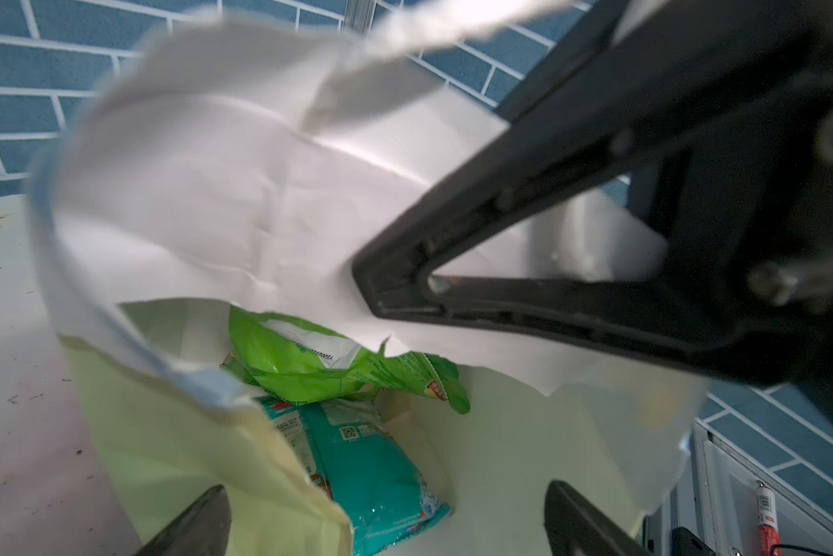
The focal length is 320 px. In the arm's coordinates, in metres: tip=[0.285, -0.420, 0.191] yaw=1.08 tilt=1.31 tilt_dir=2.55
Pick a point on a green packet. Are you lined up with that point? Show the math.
Green packet: pixel (345, 371)
Spot straight below the gripper: below the image
Gap right in the image ≈ 0.001 m
Gap up in the image ≈ 0.097 m
Image right, in the arm's axes = (cos(yaw), sin(yaw)) = (cos(1.08), sin(1.08)) = (0.471, 0.882)
Image up, in the arm's axes = (-sin(yaw), cos(yaw)) = (-0.882, 0.471)
Move = gap right × image right + gap up × image up = 0.001 × (0.471, 0.882) + 0.097 × (-0.882, 0.471) = (-0.085, 0.047) m
Goal = tip + move = (0.285, -0.420) + (-0.085, 0.047) = (0.200, -0.373) m
Length of the move = √((-0.085)² + 0.047²) = 0.097 m
Lined up (within 0.02 m)? 0.097 ≥ 0.02, so no
